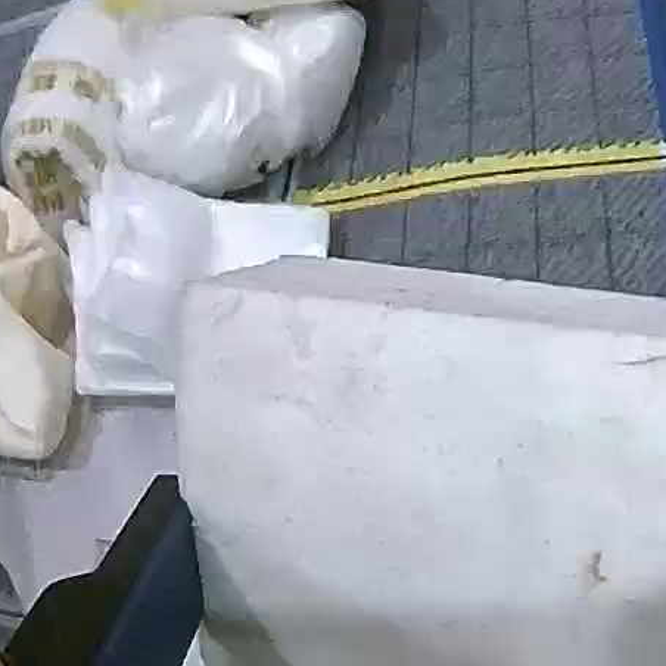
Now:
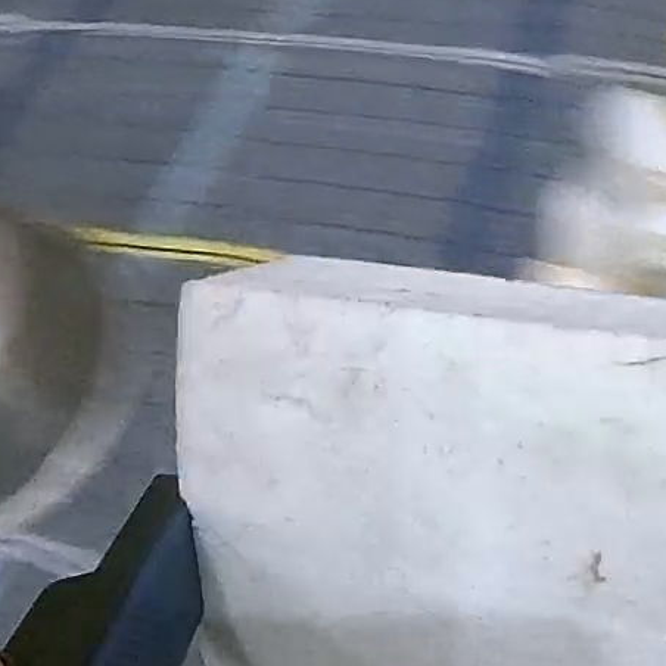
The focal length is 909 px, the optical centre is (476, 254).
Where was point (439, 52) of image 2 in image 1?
[13, 26]
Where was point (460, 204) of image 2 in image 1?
hidden
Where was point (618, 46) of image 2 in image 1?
out of view
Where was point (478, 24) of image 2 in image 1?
out of view
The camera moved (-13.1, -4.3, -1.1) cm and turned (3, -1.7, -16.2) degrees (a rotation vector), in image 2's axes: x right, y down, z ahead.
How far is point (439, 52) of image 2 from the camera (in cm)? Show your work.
Same point in image 1: (13, 26)
Lens distortion: too large to triangulate
Depth ≈ 34.3 cm
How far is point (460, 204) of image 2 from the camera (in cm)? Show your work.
Same point in image 1: hidden, so can't triangulate
Depth ≈ 29.5 cm
